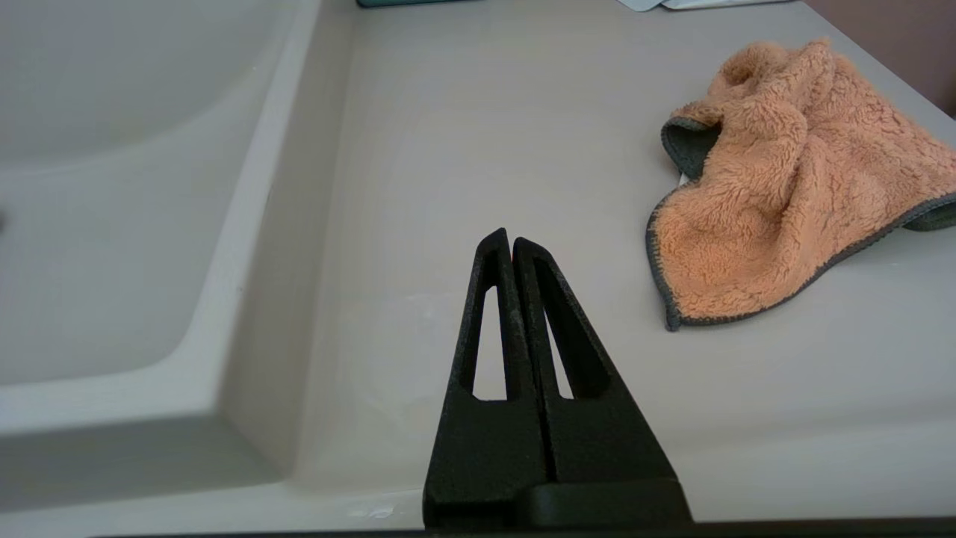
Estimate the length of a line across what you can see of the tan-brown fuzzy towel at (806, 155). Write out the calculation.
Physical span ≈ 14.1 cm
Edges: (648, 227), (900, 113)
Apparent span = √((900 − 648)² + (227 − 113)²) = 277 px
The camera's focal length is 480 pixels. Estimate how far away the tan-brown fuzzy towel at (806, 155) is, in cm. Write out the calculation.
Depth = focal length × physical span ÷ apparent span = 480 × 14.1 ÷ 277 = 24.4 cm
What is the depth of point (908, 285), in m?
0.21
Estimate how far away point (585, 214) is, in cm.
25.2
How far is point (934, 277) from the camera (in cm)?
21.7
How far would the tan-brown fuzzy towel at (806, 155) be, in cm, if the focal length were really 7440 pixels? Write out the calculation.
Depth = focal length × physical span ÷ apparent span = 7440 × 14.1 ÷ 277 = 378.7 cm
